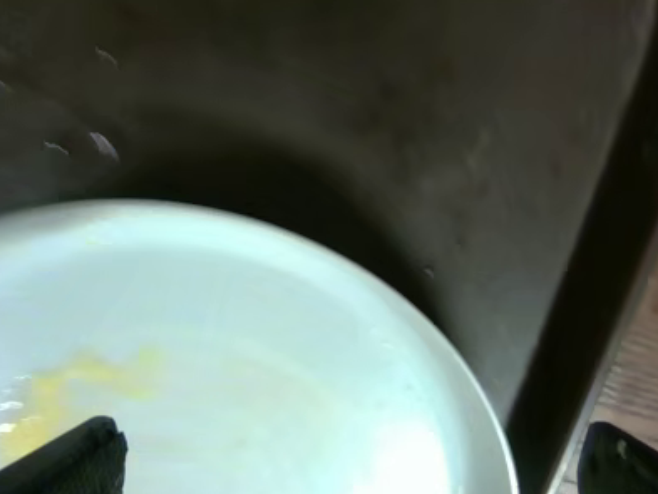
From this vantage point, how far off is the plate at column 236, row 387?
about 0.154 meters
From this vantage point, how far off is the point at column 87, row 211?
about 0.137 meters
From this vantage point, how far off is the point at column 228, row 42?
about 0.133 meters
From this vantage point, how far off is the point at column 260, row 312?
about 0.147 meters
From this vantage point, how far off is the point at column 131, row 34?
about 0.133 meters
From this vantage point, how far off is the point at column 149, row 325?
about 0.148 meters
